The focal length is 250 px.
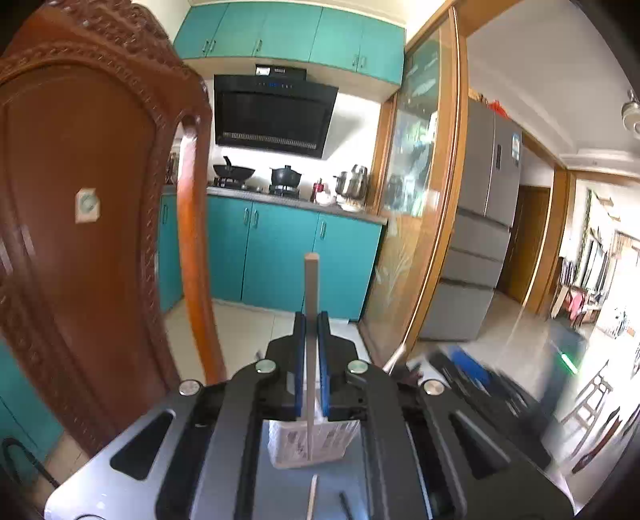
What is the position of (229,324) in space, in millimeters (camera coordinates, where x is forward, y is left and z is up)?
(1428, 497, -411)

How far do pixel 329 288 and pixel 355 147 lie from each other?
1.162 meters

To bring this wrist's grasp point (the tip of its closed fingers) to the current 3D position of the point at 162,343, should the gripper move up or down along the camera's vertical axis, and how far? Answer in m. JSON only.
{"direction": "down", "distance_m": 0.054}

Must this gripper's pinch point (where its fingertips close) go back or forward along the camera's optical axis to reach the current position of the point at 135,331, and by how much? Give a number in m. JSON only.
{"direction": "forward", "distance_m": 0.045}

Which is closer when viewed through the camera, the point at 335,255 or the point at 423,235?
the point at 423,235

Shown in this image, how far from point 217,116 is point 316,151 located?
82.8 centimetres

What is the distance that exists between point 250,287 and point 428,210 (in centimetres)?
118.1

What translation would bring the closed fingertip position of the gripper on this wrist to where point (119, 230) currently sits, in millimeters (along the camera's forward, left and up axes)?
(29, 159, 57)

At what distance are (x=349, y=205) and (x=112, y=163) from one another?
5.140 feet

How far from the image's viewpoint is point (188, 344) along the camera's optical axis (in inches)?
44.90

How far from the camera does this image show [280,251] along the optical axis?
154.1 cm

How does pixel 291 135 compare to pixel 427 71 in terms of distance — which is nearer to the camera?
pixel 427 71

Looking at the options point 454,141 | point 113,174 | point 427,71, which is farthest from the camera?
point 427,71

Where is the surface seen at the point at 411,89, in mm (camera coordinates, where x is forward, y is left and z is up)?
(1253, -678, 1126)

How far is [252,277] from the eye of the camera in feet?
5.191

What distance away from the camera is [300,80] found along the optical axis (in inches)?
53.29

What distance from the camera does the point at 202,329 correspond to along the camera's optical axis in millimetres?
322

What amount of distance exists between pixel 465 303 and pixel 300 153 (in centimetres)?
168.6

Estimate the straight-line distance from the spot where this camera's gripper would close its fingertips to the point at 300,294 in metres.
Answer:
1.515

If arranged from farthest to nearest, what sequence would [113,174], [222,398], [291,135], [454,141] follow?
[291,135]
[454,141]
[113,174]
[222,398]

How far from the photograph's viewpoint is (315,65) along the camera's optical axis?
1322mm

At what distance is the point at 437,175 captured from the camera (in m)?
0.970

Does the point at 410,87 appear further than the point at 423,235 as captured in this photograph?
Yes

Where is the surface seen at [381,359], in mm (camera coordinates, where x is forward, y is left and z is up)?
(1213, -388, -549)

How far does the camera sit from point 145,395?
0.564 feet

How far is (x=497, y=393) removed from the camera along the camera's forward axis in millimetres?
163

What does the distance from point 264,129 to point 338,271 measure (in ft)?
3.879
